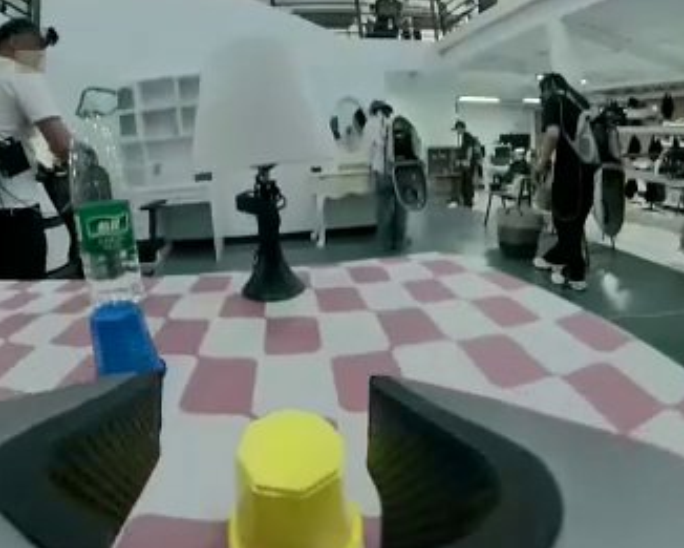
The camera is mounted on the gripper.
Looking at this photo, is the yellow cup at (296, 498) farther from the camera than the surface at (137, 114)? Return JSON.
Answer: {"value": false}
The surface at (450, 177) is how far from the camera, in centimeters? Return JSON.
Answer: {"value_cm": 555.5}
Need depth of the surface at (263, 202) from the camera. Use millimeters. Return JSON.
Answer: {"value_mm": 415}
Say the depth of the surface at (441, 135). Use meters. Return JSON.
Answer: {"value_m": 5.370}
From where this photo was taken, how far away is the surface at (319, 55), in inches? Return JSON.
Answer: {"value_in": 105.0}
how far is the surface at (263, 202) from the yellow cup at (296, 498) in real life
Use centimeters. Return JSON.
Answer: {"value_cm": 36.7}
